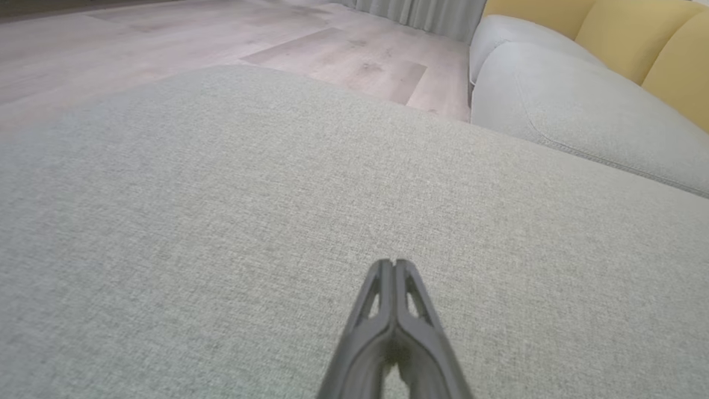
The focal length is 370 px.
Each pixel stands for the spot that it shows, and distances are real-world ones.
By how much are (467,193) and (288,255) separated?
0.14 m

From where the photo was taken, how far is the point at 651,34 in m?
1.41

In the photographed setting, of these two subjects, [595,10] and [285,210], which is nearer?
[285,210]

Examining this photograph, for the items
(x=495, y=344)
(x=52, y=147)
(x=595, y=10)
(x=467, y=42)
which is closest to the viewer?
(x=495, y=344)

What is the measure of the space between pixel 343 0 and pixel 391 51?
142.0 centimetres

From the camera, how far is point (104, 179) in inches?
8.78

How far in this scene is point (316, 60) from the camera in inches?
74.05

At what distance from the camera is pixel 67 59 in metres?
1.30

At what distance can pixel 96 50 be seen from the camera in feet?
4.63

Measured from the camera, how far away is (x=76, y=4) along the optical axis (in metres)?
1.85

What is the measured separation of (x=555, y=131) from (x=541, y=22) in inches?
89.17

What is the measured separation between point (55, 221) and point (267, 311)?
0.12m

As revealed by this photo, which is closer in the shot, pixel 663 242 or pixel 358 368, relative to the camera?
pixel 358 368

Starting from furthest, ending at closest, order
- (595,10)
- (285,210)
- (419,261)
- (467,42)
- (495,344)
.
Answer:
(467,42) → (595,10) → (285,210) → (419,261) → (495,344)

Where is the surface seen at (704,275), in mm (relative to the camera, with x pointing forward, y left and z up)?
(226, -248, -52)

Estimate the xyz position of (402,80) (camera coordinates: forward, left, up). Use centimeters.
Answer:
(192.7, -24.8, 60.3)

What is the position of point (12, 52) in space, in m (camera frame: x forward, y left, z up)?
(1.274, 1.089, 0.467)

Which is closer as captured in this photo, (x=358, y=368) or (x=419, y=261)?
(x=358, y=368)

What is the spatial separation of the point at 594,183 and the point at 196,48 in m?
1.70

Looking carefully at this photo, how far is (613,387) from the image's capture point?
0.497 feet

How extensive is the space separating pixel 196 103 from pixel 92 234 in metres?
0.17

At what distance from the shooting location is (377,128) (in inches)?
13.40

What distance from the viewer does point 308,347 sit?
15.2 centimetres
